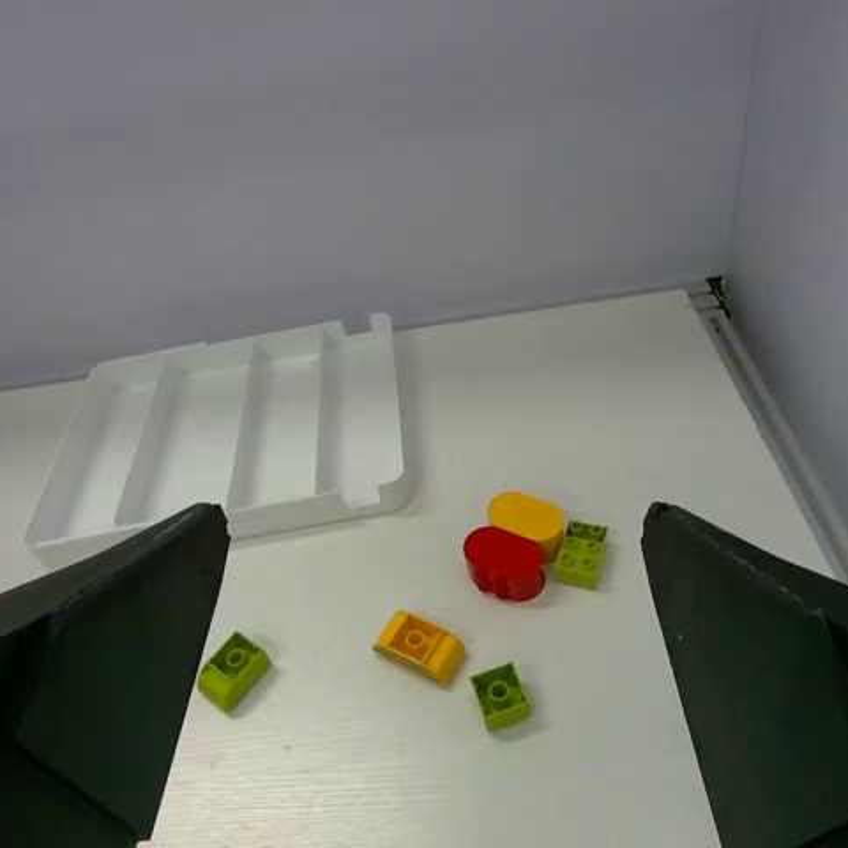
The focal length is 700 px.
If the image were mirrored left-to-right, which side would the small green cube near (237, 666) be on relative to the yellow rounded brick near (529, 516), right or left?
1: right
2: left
1: right
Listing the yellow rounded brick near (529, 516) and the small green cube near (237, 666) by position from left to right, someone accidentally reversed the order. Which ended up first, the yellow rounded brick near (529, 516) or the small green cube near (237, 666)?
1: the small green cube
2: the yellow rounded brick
2: the yellow rounded brick
